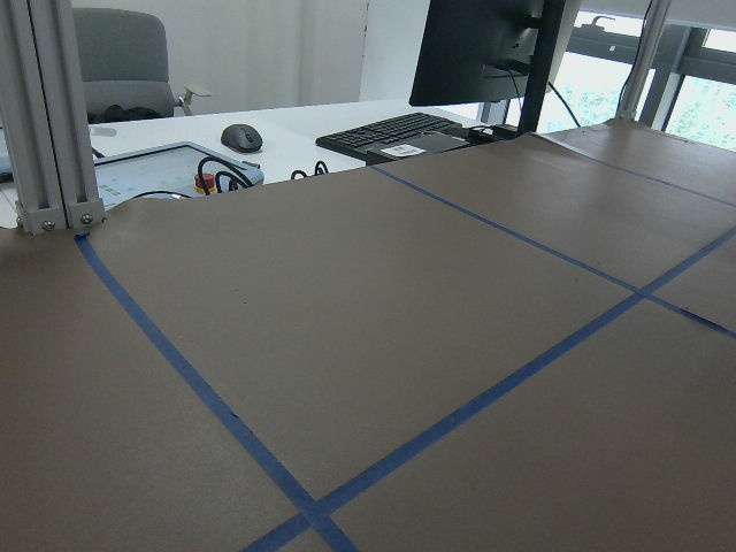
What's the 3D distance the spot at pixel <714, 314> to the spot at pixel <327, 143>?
813 millimetres
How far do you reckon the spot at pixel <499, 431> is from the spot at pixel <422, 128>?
1071 millimetres
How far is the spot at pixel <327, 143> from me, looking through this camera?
1123 millimetres
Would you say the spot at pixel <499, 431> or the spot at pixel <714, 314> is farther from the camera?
the spot at pixel <714, 314>
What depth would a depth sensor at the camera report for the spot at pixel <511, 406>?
358 millimetres
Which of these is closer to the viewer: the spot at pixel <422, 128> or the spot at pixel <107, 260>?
the spot at pixel <107, 260>
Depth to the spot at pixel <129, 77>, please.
1919 millimetres
